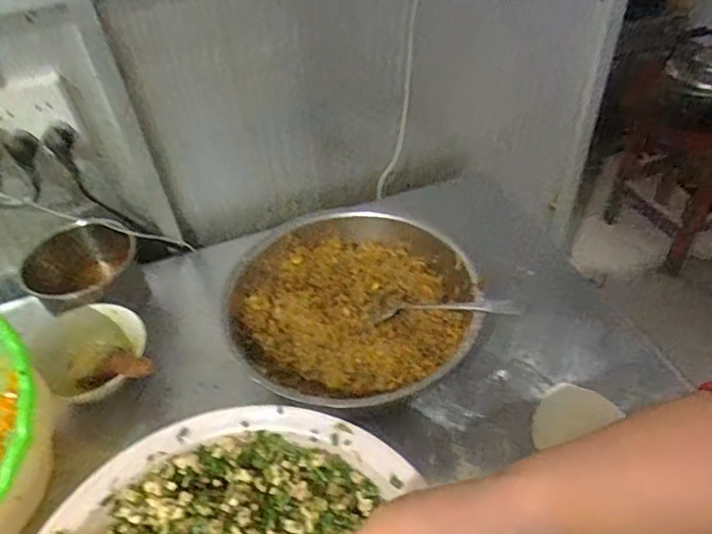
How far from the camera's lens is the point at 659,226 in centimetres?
225.2

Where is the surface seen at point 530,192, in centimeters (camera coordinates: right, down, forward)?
(42.9, -18.2, 142.6)

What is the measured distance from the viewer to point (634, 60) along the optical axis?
1.884 meters

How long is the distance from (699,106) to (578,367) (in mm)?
1439

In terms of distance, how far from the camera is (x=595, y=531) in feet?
0.989

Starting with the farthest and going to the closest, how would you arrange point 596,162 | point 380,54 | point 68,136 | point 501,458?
point 596,162
point 380,54
point 68,136
point 501,458

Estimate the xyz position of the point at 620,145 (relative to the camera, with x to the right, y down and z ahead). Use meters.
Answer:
(0.911, -0.416, 2.012)

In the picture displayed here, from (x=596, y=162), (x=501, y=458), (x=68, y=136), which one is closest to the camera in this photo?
(x=501, y=458)

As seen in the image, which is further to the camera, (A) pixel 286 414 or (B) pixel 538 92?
(B) pixel 538 92

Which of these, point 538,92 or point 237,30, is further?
point 538,92

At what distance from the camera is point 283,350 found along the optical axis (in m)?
0.703

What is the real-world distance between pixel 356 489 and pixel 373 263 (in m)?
0.344

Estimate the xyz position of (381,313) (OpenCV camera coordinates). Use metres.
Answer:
(0.033, 0.059, 0.722)

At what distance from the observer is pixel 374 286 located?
2.500 ft

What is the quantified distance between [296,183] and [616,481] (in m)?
0.762

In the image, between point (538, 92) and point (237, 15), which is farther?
point (538, 92)

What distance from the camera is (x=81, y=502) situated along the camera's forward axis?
0.489 meters

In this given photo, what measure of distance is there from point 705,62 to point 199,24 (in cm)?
167.7

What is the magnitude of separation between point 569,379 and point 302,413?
1.159 feet

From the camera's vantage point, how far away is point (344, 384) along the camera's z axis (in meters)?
0.663

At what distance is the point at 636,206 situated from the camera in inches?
86.39

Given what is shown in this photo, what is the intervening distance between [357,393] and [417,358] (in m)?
0.081

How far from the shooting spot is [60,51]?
0.693 m
